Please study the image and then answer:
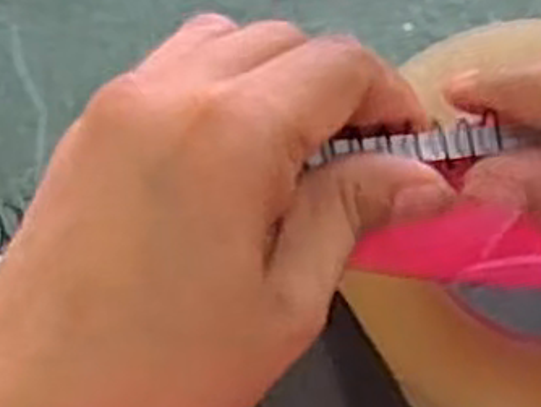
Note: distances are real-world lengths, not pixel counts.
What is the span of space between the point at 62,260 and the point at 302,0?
0.788ft

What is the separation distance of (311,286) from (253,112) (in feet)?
0.128

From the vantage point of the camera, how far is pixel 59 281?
0.689ft

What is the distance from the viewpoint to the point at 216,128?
0.211 metres

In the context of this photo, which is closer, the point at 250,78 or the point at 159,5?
the point at 250,78

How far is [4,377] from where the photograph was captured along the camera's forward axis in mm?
207

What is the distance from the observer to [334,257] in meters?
0.239

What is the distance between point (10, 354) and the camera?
0.683 feet

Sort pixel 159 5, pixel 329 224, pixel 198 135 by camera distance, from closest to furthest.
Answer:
pixel 198 135 → pixel 329 224 → pixel 159 5

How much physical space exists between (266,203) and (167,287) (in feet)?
0.080

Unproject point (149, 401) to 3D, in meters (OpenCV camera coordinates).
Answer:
(-0.021, 0.035, 0.208)

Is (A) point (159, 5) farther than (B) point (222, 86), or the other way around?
(A) point (159, 5)

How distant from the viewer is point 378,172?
25.0 centimetres

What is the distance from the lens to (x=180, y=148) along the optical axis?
211 mm

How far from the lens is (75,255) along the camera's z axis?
0.211 metres

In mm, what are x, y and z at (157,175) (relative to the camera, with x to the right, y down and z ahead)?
(-20, -5, 210)

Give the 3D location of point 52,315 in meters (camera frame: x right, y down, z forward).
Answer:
(-0.038, 0.019, 0.207)

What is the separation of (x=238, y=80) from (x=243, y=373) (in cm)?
5.5

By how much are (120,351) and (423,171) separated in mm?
84

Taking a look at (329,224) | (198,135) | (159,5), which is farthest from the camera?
(159,5)

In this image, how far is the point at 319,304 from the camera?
0.231 meters
